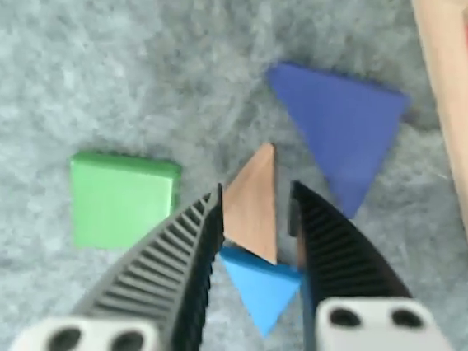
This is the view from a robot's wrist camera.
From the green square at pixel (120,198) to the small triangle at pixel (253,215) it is 4.3 centimetres.
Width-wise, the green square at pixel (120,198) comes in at 3.2 centimetres.
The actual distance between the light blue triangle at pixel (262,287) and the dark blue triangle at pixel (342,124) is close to 6.7 centimetres.
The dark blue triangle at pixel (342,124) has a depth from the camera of 10.6 centimetres.
